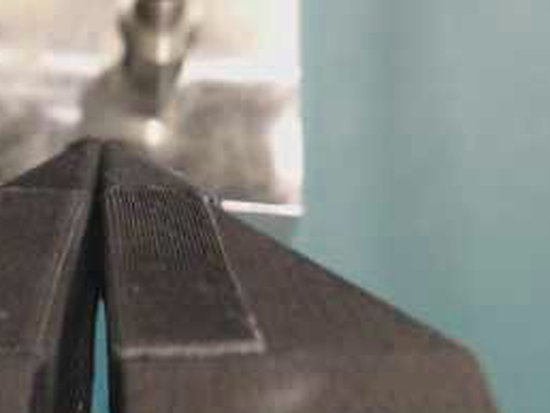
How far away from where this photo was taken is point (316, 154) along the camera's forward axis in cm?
42.6

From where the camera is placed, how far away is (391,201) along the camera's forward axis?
1.383 feet

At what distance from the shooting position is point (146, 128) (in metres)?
0.390

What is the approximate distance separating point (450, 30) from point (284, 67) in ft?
0.249

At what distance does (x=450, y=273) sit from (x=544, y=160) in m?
0.054

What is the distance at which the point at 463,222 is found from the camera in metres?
0.421

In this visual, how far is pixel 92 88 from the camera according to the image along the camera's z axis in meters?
0.394

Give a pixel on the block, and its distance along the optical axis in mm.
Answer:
(30, 103), 388 mm

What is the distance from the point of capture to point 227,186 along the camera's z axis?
384mm

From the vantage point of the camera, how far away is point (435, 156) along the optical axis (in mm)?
432

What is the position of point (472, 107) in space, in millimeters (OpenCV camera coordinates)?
(63, -32, 444)

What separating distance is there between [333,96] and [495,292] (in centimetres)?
8.1

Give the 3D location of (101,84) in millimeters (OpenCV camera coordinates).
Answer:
(-51, -36, 396)

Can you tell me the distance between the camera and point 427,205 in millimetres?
422

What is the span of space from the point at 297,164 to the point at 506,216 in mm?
72
